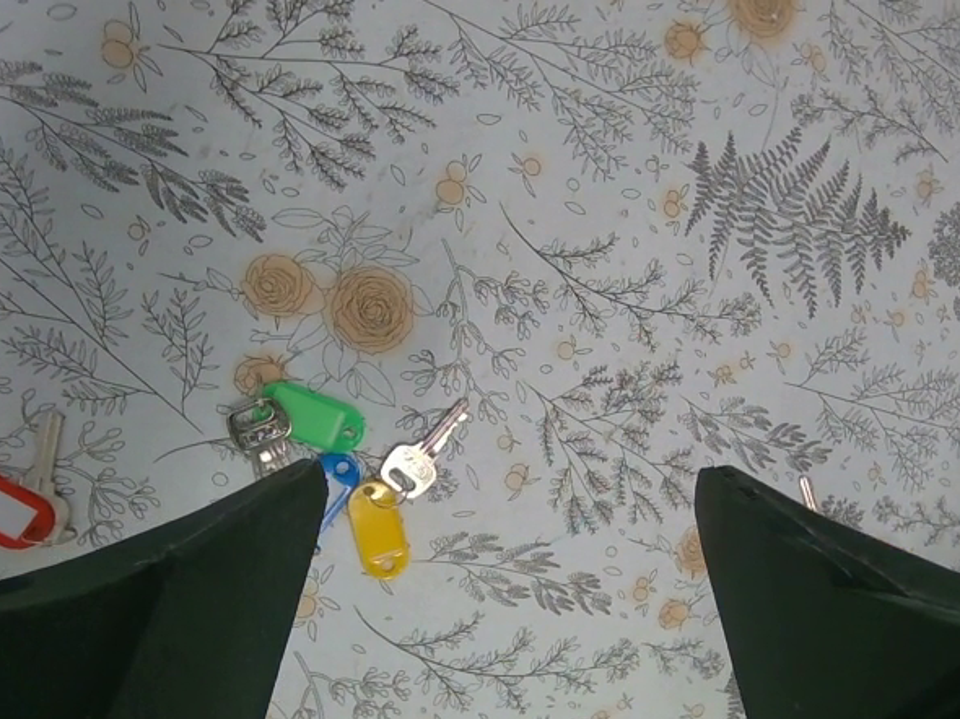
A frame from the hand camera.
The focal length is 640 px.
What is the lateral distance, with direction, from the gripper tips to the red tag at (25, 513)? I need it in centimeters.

19.2 cm to the left

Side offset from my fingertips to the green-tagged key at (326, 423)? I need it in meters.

0.083 m to the left

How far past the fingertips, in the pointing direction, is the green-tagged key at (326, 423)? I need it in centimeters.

Around 9.0 cm

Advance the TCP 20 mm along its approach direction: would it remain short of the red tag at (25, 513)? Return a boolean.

True

